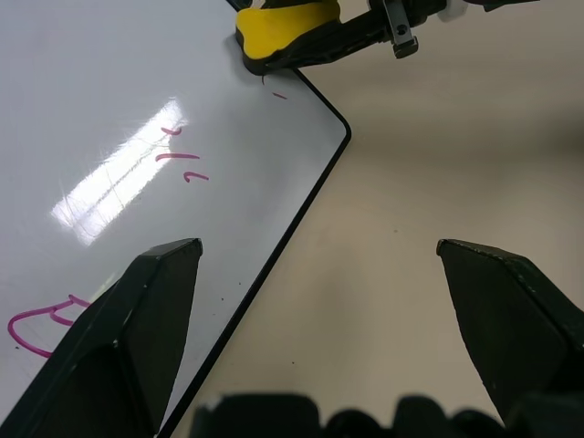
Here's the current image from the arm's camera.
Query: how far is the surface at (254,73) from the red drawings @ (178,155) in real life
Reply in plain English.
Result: Roughly 8.5 centimetres in a straight line.
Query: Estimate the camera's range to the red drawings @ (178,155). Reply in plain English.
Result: Somewhere near 18.9 centimetres.
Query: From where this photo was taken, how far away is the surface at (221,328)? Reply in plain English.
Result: The depth is 17.6 centimetres.
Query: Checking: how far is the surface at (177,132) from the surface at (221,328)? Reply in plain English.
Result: About 10.5 centimetres, straight-line.
